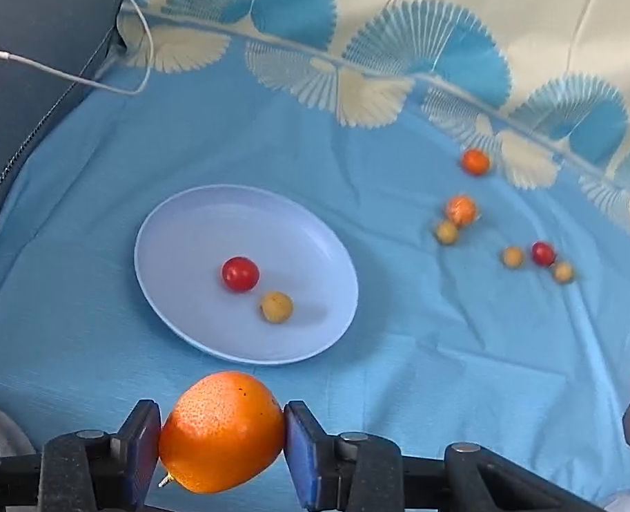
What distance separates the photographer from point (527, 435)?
0.444 metres

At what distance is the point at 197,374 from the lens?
0.377 meters

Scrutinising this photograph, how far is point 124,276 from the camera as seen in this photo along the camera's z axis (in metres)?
0.414

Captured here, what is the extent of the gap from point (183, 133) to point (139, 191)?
115mm

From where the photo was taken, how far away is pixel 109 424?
33.0 centimetres

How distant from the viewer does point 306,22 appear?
0.738 m

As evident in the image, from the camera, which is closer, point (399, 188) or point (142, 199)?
point (142, 199)

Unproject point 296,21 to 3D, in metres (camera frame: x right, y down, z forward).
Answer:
(-0.017, -0.362, 0.737)

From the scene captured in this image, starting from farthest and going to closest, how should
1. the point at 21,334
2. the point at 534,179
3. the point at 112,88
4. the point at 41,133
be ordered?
the point at 534,179 > the point at 112,88 > the point at 41,133 > the point at 21,334

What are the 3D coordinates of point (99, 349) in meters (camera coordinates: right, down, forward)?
(-0.164, 0.071, 0.364)

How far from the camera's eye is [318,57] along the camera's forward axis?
2.509ft

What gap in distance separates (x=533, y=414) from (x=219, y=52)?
24.98 inches

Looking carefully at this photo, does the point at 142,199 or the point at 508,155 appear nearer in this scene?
the point at 142,199

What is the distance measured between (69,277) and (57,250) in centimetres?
3.2

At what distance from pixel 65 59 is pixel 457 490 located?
21.88 inches

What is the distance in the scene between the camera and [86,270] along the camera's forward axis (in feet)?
1.331

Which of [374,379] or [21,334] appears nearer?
[21,334]

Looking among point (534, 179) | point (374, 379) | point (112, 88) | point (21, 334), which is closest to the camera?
point (21, 334)

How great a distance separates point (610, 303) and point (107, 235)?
2.095 feet

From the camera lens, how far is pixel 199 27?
72.0 cm

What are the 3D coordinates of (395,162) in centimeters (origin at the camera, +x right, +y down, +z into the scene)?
(10.7, -12.2, 66.4)

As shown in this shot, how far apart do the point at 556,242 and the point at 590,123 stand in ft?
0.976

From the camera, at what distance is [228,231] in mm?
479
